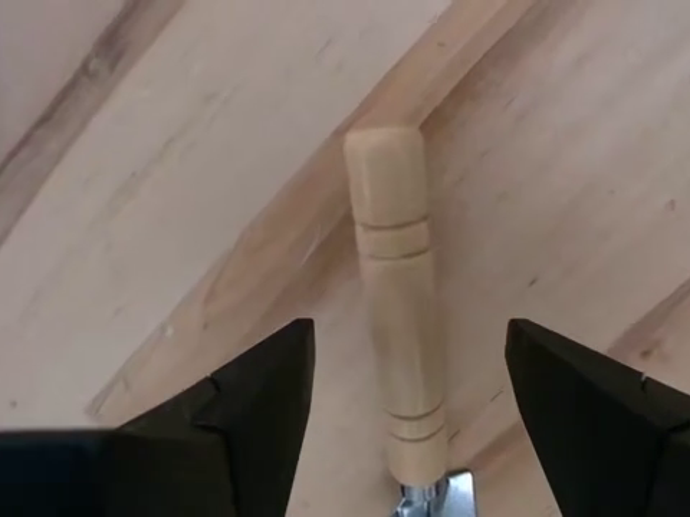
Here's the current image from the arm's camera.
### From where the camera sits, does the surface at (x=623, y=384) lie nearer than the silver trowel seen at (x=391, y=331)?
Yes.

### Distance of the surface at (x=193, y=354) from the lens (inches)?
5.2

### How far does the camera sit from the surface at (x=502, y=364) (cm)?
12.7

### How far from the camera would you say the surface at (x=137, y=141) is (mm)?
115

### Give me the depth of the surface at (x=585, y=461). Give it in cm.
7.2

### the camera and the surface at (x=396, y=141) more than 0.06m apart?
Yes.

